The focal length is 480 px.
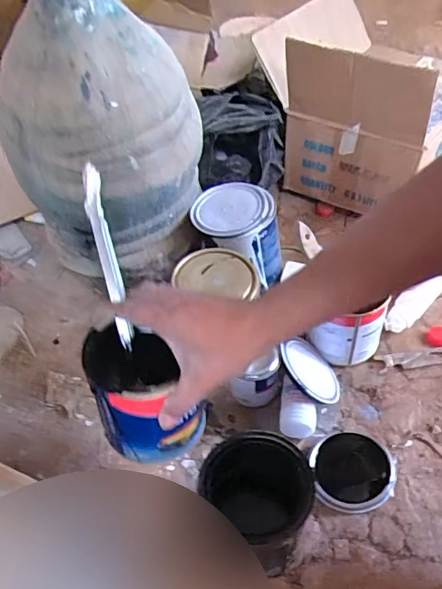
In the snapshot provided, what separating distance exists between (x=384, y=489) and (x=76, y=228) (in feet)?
1.56

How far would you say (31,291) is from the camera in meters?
0.77

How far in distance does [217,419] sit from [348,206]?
0.44 meters

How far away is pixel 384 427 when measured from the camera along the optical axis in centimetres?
57.7

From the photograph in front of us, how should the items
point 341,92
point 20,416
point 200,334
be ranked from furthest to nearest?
point 341,92 → point 20,416 → point 200,334

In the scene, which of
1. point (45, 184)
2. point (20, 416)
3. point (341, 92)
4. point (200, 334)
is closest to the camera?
point (200, 334)

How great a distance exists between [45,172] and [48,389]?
280mm

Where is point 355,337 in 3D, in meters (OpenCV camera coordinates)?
(0.175, 0.057, 0.608)

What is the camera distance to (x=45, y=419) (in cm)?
62.3

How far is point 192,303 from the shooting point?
426 mm

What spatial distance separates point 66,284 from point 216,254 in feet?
0.93

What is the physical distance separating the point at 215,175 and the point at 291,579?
0.55 metres

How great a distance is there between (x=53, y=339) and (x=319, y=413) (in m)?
0.39

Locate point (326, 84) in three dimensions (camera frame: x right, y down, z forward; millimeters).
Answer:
(152, -291, 709)

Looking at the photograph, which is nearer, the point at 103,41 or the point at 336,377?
the point at 103,41

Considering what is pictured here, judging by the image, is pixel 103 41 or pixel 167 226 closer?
pixel 103 41

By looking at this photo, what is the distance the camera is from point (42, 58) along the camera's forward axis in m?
0.50

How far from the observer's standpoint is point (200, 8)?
977 mm

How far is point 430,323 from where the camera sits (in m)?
0.68

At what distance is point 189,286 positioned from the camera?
23.28 inches

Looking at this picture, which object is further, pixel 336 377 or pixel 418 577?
pixel 336 377

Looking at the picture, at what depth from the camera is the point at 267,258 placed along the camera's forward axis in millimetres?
692

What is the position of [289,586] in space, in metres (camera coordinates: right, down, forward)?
(0.073, 0.310, 0.470)
